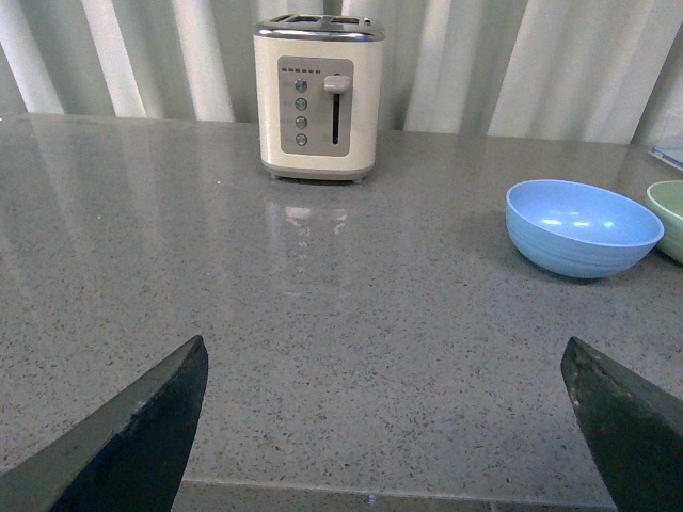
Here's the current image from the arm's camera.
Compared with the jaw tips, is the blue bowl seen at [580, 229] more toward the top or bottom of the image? Top
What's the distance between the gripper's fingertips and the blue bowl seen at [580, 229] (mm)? Approx. 405 mm
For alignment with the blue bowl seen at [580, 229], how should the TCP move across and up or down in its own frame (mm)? Right by 234 mm and down by 117 mm
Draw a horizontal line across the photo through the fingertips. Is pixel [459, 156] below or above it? Above
